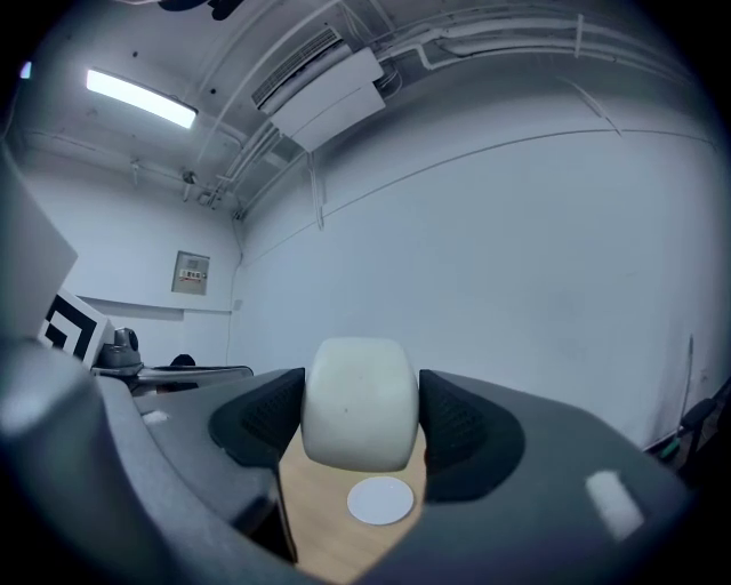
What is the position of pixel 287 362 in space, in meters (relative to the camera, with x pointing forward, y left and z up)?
(1.348, 0.669, -0.629)

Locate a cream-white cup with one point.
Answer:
(358, 405)

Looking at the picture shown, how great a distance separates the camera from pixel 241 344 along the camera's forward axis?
6.142ft

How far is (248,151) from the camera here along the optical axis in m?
1.298

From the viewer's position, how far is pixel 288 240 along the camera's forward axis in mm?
1562

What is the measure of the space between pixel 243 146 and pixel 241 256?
1422 mm

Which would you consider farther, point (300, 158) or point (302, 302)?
point (300, 158)

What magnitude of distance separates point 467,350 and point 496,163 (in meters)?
1.039

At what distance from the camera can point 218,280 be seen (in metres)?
1.889

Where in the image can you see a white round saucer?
[379, 499]

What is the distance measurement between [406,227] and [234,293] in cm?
232.0

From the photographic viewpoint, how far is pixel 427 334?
831mm

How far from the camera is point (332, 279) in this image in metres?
1.200

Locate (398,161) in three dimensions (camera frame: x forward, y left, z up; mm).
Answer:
(1053, -233, 909)

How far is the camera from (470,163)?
79.7 centimetres

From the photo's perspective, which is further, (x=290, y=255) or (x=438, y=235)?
(x=290, y=255)

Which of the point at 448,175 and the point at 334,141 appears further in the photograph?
the point at 334,141

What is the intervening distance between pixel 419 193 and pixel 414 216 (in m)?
0.159

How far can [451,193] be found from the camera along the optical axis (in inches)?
33.29
